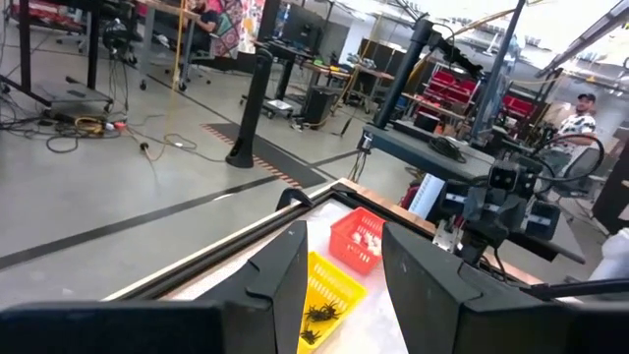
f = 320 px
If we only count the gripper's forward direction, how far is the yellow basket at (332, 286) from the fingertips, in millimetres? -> 313
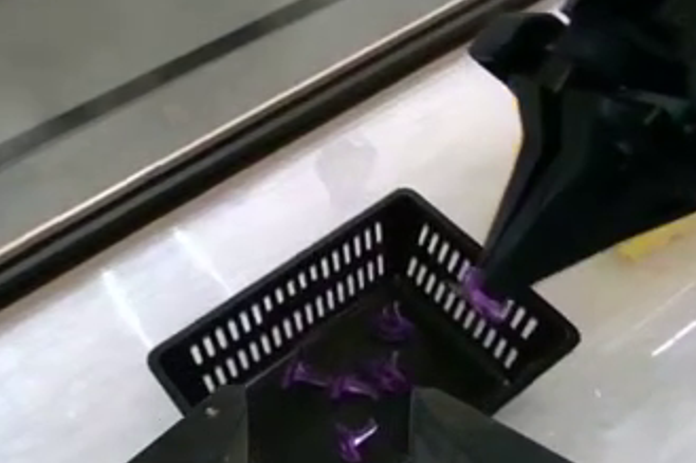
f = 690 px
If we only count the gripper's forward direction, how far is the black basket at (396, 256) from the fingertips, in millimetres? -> 250
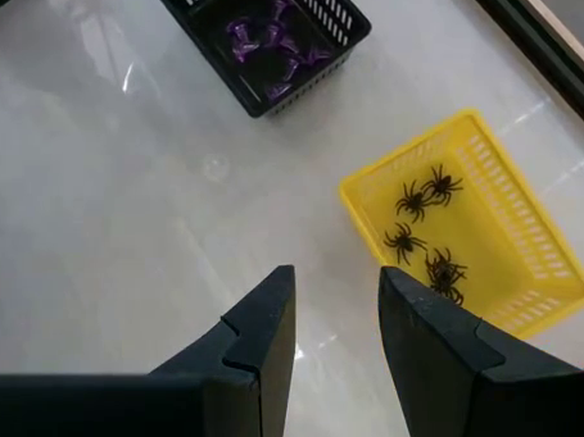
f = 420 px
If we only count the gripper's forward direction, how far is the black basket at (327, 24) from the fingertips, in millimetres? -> 291
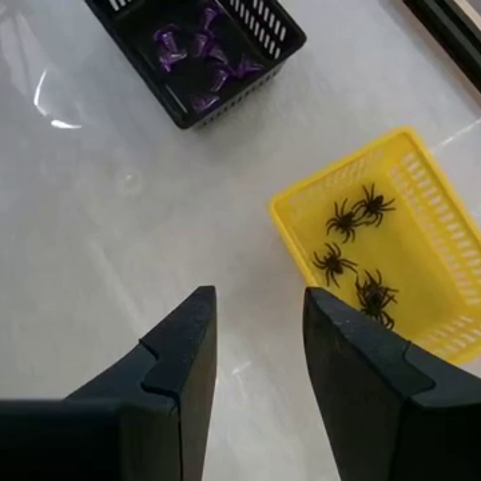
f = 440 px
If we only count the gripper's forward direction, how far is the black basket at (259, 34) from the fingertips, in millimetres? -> 290
